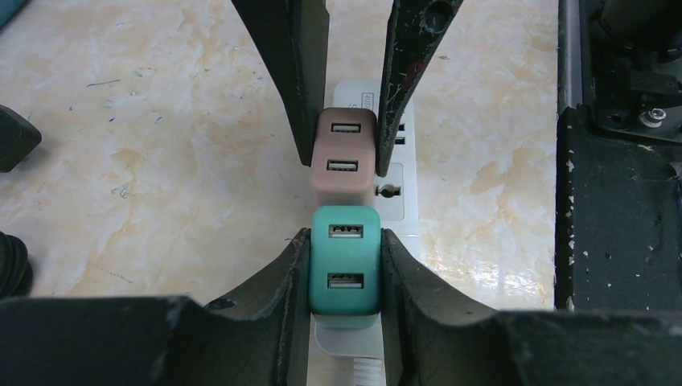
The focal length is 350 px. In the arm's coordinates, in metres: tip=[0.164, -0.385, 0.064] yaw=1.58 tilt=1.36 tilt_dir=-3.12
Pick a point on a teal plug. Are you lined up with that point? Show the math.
Teal plug: pixel (344, 289)
Going straight down, the gripper lands at: (346, 238)
Gap right in the picture ≈ 0.001 m
Gap up in the picture ≈ -0.027 m
Picture right, in the arm's axes = (cos(yaw), sin(yaw)) = (cos(1.58), sin(1.58)) = (-0.009, 1.000)
Picture up, in the arm's axes = (-sin(yaw), cos(yaw)) = (-1.000, -0.009)
Move = gap right × picture right + gap up × picture up = 0.001 × (-0.009, 1.000) + (-0.027) × (-1.000, -0.009) = (0.027, 0.001) m
New position = tip + move = (0.164, -0.385) + (0.027, 0.001) = (0.191, -0.384) m
Length of the move = √(0.027² + 0.001²) = 0.027 m
Lined up (within 0.02 m)? 0.027 ≥ 0.02, so no
